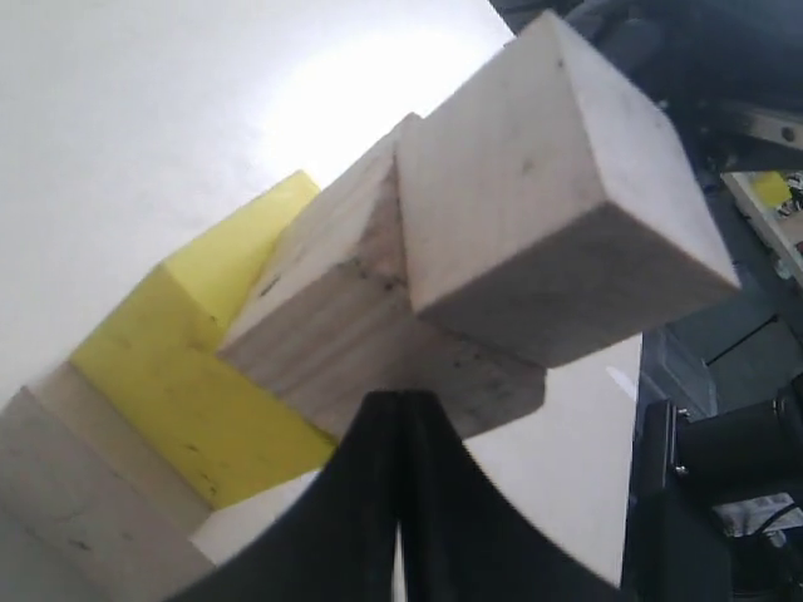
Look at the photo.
What's the z-distance of the tiny pale wood cube at (561,237) from the camera? A rough figure will do. Answer: 3 inches
How wide do my fingers need to spread to hold the tiny pale wood cube at (561,237)? A rough figure will do. Answer: 2 inches
